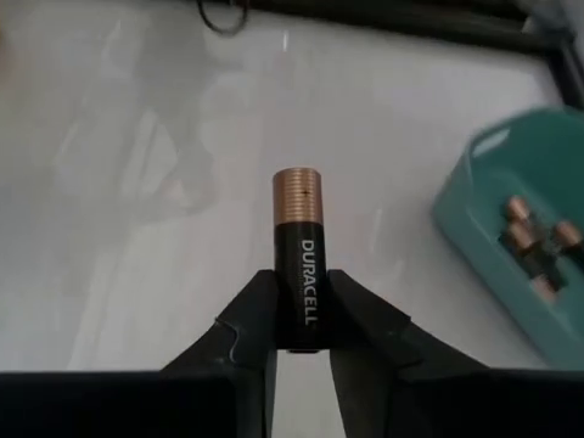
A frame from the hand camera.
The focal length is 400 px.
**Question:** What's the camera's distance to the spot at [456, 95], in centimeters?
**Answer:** Approx. 35.4 centimeters.

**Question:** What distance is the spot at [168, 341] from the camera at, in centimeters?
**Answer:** Approx. 21.4 centimeters.

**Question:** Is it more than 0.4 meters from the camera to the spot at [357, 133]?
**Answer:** No.

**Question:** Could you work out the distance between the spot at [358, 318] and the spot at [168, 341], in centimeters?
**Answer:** Approx. 16.7 centimeters.

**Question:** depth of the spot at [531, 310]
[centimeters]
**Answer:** Approx. 23.9 centimeters.

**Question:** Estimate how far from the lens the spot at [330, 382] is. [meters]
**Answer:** Approx. 0.220 meters.

